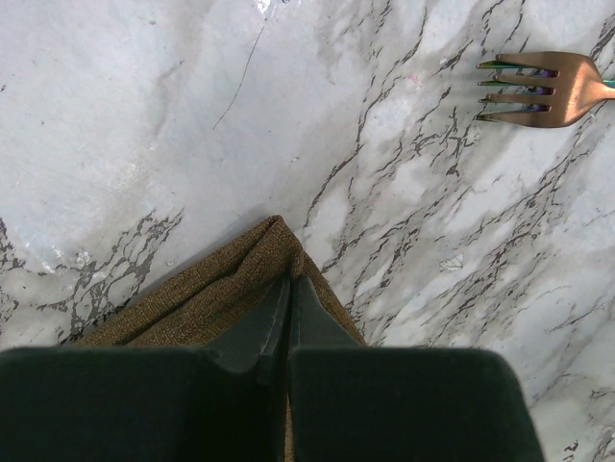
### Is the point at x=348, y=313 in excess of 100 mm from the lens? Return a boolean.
True

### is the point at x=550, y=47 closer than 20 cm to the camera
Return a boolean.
True

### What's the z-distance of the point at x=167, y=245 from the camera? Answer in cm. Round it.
Roughly 14 cm.

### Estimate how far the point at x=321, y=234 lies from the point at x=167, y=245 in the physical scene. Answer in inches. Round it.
Roughly 2 in.

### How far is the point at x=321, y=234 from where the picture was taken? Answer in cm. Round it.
Roughly 15 cm.

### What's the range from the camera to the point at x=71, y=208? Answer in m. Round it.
Roughly 0.13 m.

